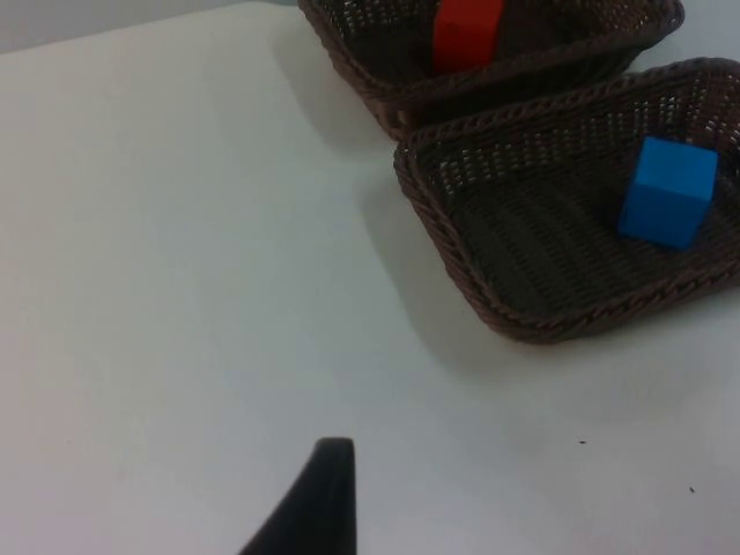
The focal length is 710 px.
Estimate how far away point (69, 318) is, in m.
0.482
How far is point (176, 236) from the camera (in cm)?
52.8
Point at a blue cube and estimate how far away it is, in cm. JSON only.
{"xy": [667, 192], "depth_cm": 46.6}
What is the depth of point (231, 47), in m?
0.678
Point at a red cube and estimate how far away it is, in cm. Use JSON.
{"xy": [466, 31], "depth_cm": 57.9}
